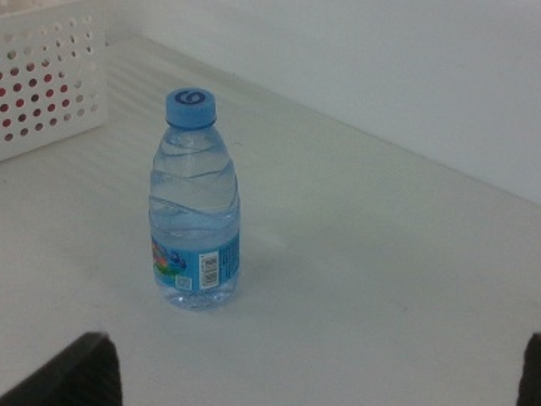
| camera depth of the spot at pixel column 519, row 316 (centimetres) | 52.5 |
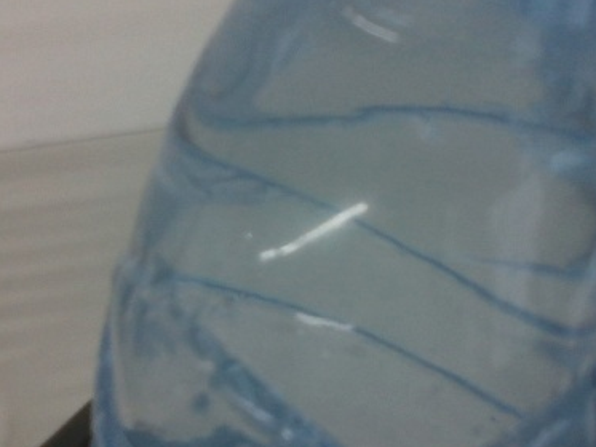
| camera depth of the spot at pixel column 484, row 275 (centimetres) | 36.3 |
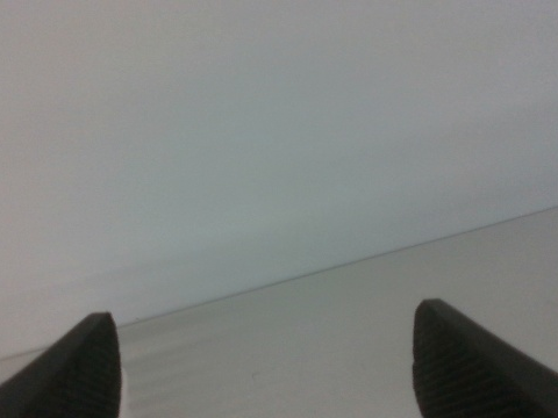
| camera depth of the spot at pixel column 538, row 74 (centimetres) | 60.0 |
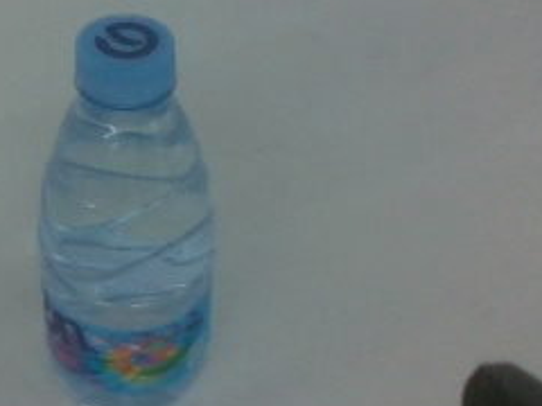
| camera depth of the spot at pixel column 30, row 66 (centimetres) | 58.9 |
